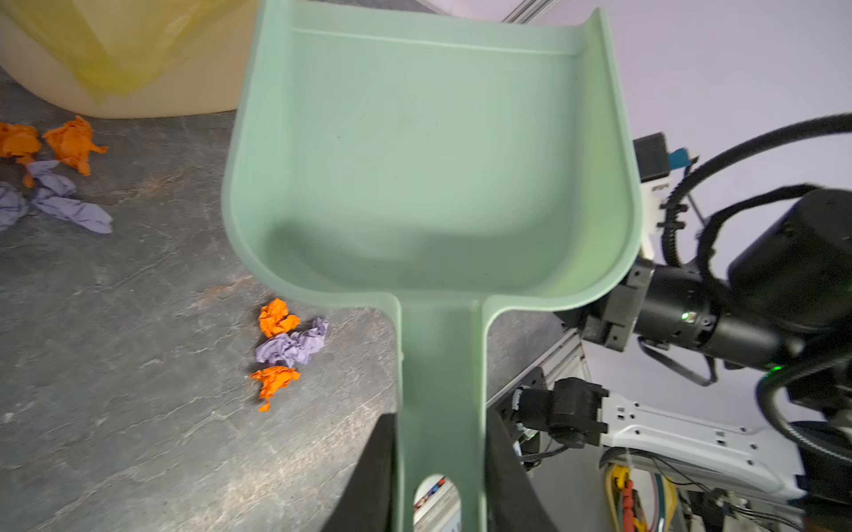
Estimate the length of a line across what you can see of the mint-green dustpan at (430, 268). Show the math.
Real size: about 11.7 cm
Endpoints: (243, 262), (623, 276)
Size in pixels = sqrt((623 - 243)^2 + (276 - 262)^2) = 380 px
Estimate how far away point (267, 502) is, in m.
0.28
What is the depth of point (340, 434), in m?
0.33
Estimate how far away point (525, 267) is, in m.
0.13
